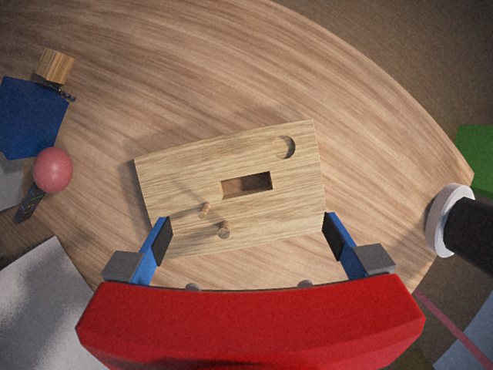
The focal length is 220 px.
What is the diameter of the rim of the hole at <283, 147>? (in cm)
1.7
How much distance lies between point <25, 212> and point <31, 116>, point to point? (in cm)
11.8
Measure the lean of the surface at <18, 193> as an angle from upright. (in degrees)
0
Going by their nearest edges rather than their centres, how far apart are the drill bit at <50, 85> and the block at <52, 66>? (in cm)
0.6
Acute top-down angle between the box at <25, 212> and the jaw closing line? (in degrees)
33
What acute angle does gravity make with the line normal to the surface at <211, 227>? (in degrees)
0
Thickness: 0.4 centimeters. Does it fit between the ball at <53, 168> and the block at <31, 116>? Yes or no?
yes
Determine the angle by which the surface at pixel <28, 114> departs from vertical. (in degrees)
0
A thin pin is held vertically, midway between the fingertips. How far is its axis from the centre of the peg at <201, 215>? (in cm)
2.9
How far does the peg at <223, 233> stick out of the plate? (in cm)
1.5
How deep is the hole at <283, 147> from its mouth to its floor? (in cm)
0.4
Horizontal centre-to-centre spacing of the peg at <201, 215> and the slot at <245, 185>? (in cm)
3.2
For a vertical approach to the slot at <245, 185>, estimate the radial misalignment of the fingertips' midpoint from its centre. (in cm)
1.2
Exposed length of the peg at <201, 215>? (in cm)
2.4
